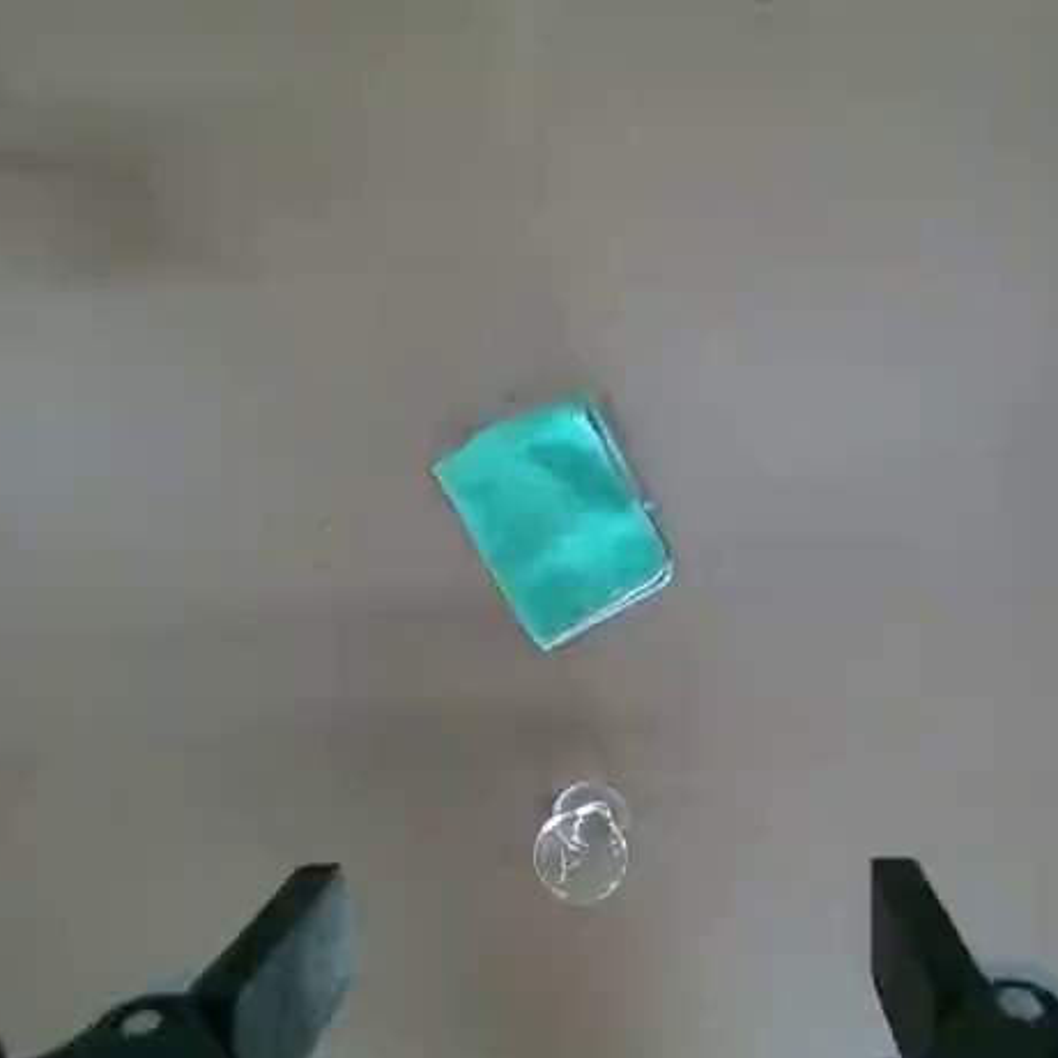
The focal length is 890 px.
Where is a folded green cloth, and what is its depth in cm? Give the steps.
Location: (555, 523)
Opposite edges: (503, 419), (614, 615)
Apparent size = √((614 − 503)² + (615 − 419)²) = 225 px
Real size ≈ 15.1 cm
Distance = focal length × real size / apparent size = 890 × 15.1 / 225 = 59.7 cm
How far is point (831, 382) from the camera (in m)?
0.608
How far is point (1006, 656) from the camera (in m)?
0.623
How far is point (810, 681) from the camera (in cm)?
62.4
